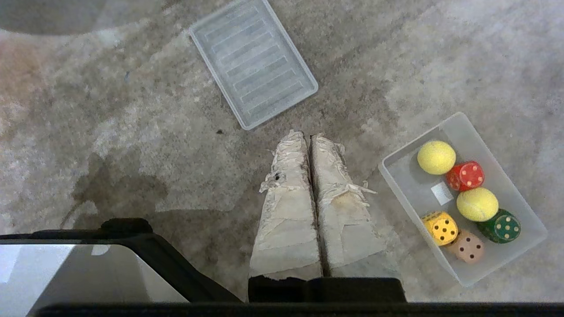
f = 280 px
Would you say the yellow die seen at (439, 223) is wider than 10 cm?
No.
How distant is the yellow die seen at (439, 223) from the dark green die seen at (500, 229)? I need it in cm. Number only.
10.7
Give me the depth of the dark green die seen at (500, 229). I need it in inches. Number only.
19.7
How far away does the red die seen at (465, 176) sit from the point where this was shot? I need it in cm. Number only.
51.3
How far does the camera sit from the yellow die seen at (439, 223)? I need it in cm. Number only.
50.7
